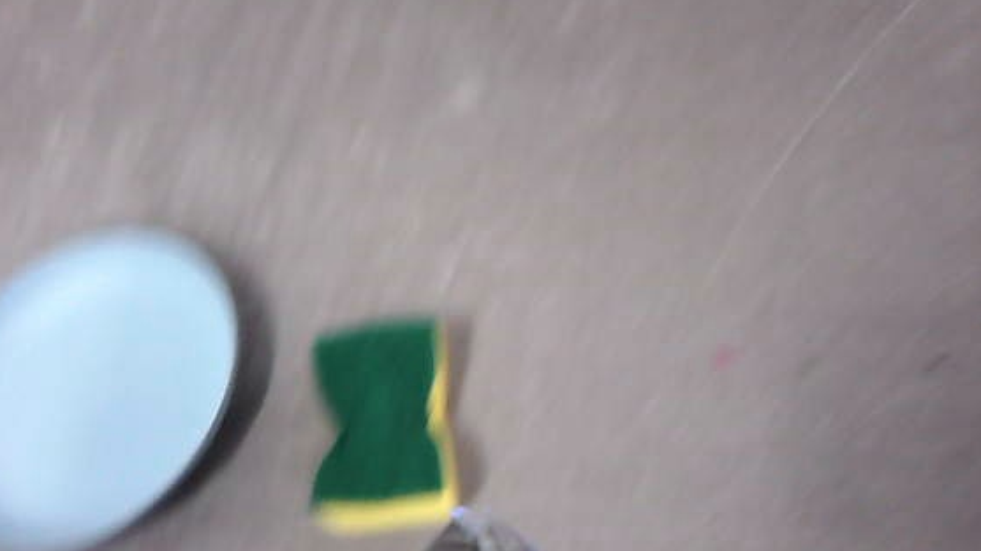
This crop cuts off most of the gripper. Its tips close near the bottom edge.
lateral offset of the plate near <78, 386> from the gripper fingers?
Answer:
Left: 23.4 centimetres
left or right of the jaws: the sponge near <383, 421>
Answer:
Left
By how much should the gripper move forward to bring its tips level with the sponge near <383, 421>?
Answer:
~23.0 centimetres
